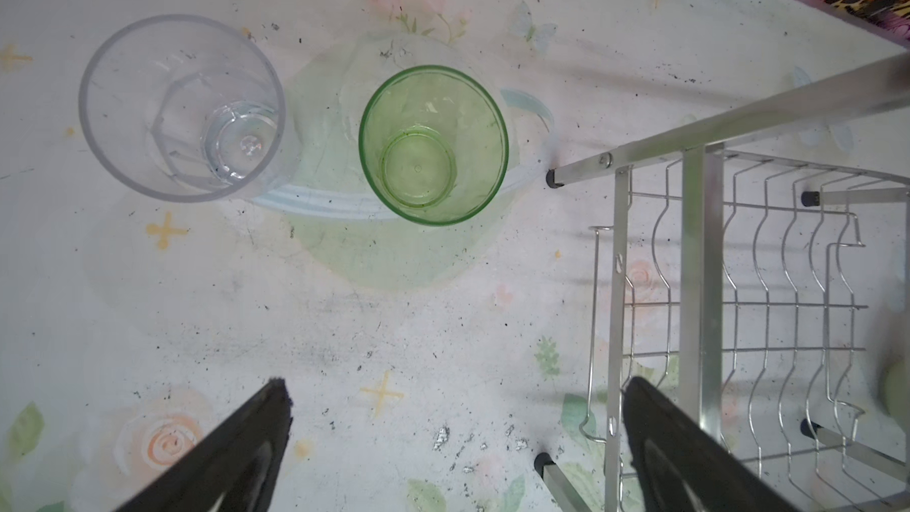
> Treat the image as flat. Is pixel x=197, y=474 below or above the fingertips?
Below.
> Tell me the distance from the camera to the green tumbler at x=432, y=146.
10.8in.
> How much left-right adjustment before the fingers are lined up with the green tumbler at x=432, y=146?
0.7in left.
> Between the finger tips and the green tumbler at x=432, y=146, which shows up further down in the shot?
The finger tips.
